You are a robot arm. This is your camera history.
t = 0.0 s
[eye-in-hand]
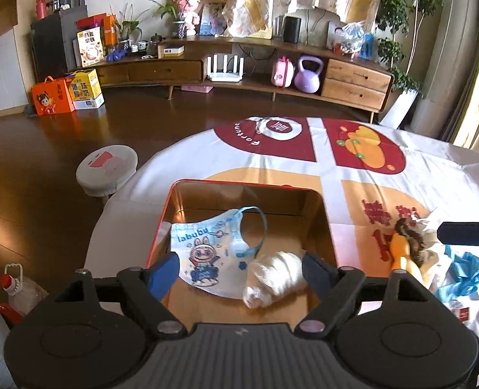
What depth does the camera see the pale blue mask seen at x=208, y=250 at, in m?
0.27

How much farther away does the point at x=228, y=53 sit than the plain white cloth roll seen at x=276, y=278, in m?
1.34

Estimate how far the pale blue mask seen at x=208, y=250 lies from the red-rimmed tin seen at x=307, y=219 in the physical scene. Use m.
0.14

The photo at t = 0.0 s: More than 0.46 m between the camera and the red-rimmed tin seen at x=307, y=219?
no

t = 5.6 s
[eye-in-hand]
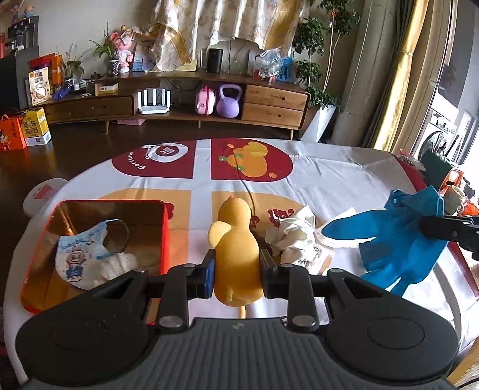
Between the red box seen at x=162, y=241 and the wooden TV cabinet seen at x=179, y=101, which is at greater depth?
wooden TV cabinet

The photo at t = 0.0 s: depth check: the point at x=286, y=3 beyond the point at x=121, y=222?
yes

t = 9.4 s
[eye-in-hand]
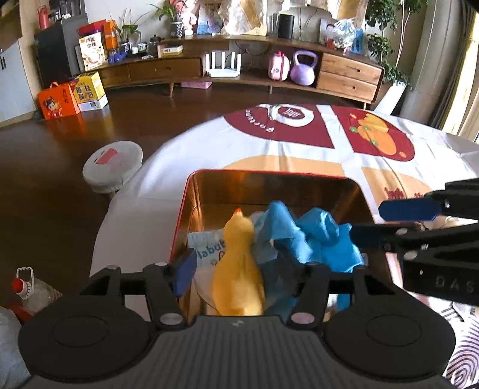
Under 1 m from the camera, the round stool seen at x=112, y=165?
yes

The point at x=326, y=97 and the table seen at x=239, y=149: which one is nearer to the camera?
table seen at x=239, y=149

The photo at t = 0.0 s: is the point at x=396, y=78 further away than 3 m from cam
no

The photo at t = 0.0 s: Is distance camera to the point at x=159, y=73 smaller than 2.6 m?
yes

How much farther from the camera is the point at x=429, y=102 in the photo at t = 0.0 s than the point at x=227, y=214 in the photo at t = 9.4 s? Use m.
1.12

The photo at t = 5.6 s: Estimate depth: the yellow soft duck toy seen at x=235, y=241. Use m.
0.14

